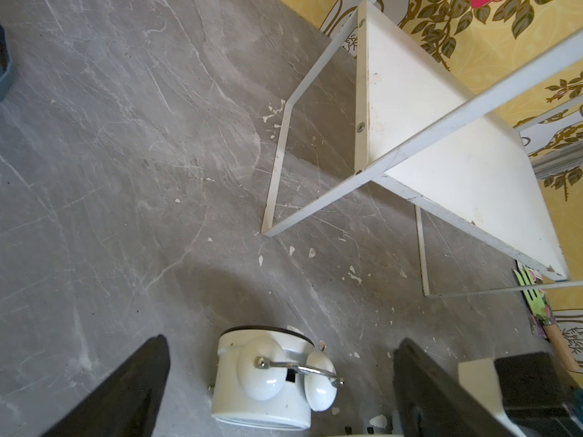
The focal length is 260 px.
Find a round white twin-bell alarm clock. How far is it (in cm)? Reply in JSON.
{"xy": [264, 379], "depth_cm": 16.1}
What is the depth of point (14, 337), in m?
0.18
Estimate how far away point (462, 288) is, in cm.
45.7
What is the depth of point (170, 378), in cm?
21.5
